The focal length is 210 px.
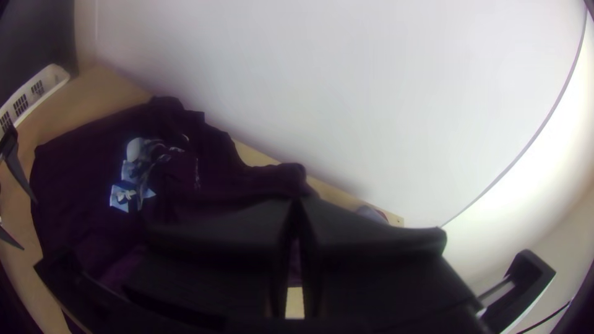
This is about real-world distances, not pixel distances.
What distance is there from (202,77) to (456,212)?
0.986m

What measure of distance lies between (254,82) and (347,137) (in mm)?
286

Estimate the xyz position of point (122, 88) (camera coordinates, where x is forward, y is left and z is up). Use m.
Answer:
(0.494, 0.562, 0.173)

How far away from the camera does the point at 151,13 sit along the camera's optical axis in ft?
1.554

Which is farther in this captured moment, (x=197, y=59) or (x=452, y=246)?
(x=452, y=246)

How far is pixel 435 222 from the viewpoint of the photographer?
2.145 feet

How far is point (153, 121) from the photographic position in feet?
1.386

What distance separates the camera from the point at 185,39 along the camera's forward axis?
0.507m

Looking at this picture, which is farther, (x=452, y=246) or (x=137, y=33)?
(x=452, y=246)

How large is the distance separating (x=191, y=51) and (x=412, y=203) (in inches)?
33.58

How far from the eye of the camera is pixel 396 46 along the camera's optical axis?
0.387m

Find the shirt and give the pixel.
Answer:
(247,182)

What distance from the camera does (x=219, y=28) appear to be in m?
0.467

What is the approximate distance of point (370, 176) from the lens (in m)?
0.614

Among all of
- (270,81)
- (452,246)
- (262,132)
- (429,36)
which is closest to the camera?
(429,36)

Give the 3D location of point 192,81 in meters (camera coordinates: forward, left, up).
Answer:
(0.588, 0.330, 0.189)

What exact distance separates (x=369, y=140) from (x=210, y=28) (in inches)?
20.50

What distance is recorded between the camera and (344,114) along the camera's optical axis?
1.713ft
